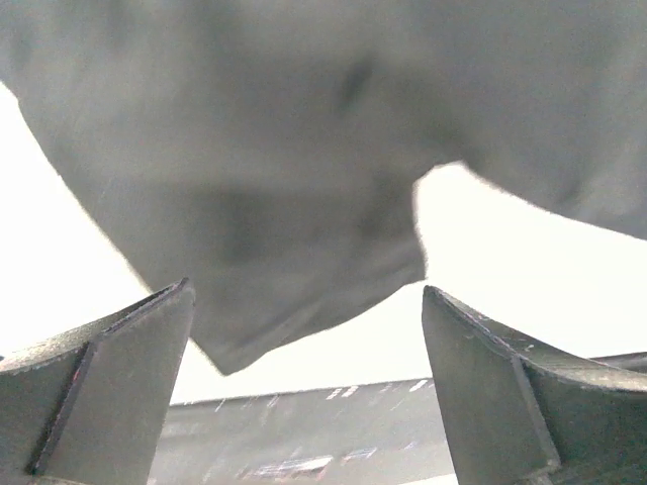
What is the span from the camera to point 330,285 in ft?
0.74

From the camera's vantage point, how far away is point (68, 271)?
18.3 cm

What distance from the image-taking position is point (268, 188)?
0.622 ft

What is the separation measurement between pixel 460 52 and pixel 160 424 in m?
0.20

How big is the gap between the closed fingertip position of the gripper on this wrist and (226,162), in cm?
7.3

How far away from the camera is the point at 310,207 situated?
200mm

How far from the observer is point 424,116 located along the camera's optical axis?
19.4cm

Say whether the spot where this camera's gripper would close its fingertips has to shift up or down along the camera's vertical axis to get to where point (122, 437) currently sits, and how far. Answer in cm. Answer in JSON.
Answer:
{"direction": "down", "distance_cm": 3.0}

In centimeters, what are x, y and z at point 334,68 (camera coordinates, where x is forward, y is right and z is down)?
(17.3, 0.5, -7.8)

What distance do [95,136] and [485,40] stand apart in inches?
7.06

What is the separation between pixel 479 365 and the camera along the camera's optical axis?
3.66 inches

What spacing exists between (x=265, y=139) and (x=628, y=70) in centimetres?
20.0

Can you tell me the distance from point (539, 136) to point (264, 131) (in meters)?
0.15

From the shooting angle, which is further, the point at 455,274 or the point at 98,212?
the point at 455,274

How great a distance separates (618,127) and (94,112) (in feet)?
0.90

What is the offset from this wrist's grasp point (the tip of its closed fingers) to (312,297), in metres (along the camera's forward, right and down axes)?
(0.076, 0.001, 0.012)

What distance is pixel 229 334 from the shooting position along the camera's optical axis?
22.3 centimetres

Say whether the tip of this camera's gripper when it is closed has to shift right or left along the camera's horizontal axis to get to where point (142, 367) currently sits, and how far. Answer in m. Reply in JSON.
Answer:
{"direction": "left", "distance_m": 0.043}

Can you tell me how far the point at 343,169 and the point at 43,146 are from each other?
0.13 m

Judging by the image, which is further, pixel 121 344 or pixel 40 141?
pixel 40 141

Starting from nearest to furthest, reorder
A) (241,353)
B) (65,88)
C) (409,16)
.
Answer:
(65,88) → (409,16) → (241,353)

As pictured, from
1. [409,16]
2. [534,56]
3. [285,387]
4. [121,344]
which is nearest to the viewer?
[121,344]

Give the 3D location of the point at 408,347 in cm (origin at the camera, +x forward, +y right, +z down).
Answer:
(26.5, 5.8, 6.8)

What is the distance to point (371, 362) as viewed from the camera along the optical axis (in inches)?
10.34

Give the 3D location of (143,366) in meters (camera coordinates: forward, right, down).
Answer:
(0.108, -0.049, 0.033)

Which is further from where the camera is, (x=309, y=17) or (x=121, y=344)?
(x=309, y=17)

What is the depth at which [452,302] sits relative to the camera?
4.74 inches
